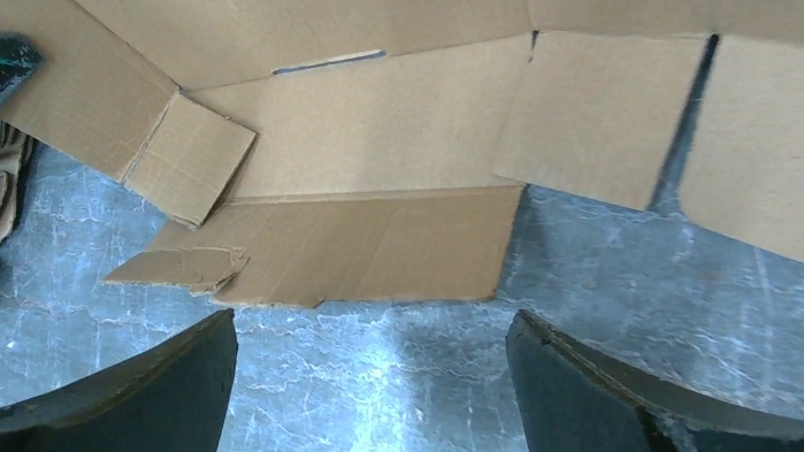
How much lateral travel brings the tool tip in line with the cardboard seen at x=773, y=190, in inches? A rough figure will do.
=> Roughly 5 in right.
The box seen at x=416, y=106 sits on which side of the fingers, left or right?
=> right
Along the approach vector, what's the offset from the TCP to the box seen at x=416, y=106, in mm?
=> 101 mm along the approach axis.
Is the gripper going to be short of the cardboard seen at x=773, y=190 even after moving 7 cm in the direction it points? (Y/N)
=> N
